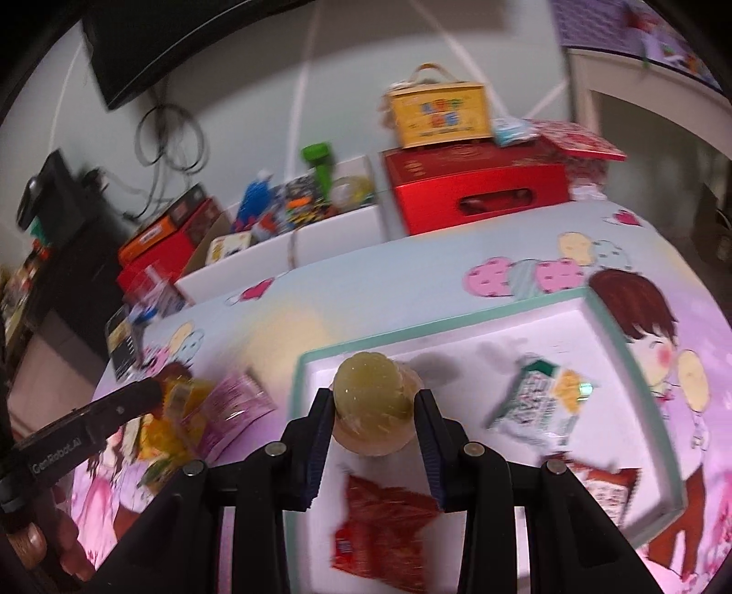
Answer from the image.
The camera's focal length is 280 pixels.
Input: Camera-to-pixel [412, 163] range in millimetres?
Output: 471 mm
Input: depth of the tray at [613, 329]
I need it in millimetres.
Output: 182 mm
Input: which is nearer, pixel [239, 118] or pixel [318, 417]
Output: pixel [318, 417]
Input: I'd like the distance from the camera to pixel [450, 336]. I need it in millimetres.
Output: 251 mm
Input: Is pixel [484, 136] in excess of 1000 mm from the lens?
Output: no
